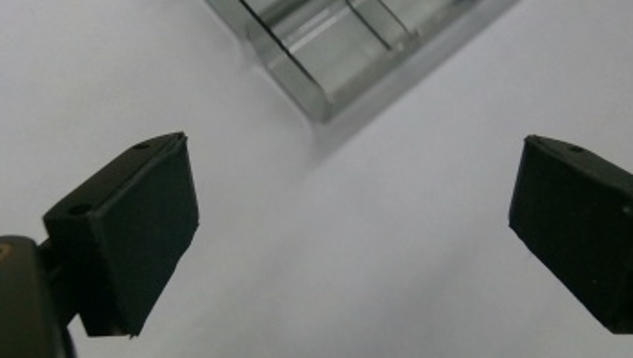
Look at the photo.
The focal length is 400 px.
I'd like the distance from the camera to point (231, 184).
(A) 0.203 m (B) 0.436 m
A
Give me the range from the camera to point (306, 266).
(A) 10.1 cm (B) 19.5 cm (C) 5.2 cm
B
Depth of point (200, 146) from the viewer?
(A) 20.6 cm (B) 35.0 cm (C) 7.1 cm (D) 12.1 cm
A
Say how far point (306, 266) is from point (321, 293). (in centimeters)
1.5 cm
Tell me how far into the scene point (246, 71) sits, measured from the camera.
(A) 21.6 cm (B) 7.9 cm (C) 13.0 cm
A
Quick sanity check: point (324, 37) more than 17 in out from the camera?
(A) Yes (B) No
B
